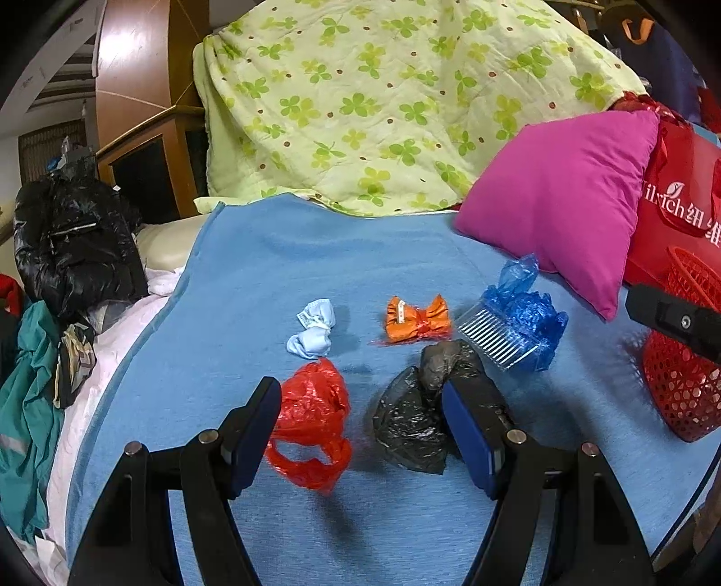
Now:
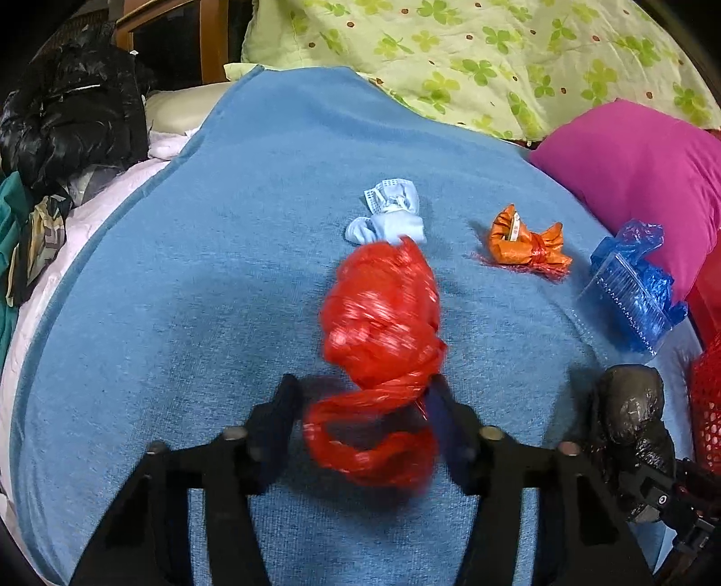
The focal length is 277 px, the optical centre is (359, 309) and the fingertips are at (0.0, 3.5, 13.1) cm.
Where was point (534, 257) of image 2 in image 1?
[418, 330]
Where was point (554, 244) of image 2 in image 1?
[437, 313]
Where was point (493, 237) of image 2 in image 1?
[389, 323]
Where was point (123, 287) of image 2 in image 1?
[149, 397]
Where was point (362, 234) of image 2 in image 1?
[295, 347]
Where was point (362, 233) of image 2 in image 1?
[295, 347]
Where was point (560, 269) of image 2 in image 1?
[443, 331]
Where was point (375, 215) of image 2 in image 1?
[304, 331]
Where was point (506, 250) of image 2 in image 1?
[393, 332]
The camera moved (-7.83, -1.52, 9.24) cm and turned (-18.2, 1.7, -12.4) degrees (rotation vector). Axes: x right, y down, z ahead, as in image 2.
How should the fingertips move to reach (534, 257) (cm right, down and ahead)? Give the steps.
Match in image 1: (418, 330)
Lens distortion: too large to triangulate
Depth by eye ≈ 17.8 cm
Right of the camera ≈ 13.3 cm
Down from the camera ≈ -3.9 cm
From the fingertips = (right, down, depth) - fingertips = (13.3, -3.9, 17.8) - (0.0, 3.5, 13.1) = (13.3, -7.4, 4.7) cm
If I closed now, would that point be between the fingertips? no
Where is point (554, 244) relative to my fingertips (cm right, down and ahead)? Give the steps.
Match in image 1: (437, 313)
Lens distortion: too large to triangulate
Depth by eye ≈ 18.1 cm
Right of the camera ≈ 15.9 cm
Down from the camera ≈ -5.3 cm
From the fingertips = (right, down, depth) - fingertips = (15.9, -5.3, 18.1) - (0.0, 3.5, 13.1) = (15.9, -8.8, 5.0) cm
If I closed now, would that point be between the fingertips? no
